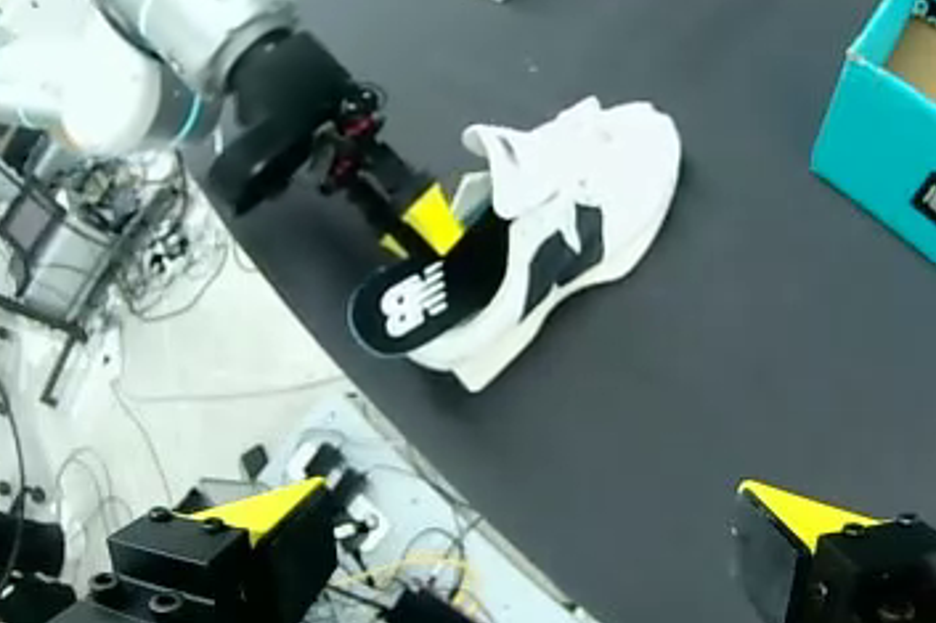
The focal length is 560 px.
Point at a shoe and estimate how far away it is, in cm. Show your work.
Location: (582, 186)
Opposite edges: (522, 352), (585, 102)
Size in pixels = √((585 - 522)² + (352 - 102)²) = 258 px
Actual size ≈ 20.3 cm
Distance = focal length · actual size / size in pixels = 560 · 20.3 / 258 = 44.1 cm
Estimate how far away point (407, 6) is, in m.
0.64
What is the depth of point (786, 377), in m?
0.41
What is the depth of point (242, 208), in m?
0.32
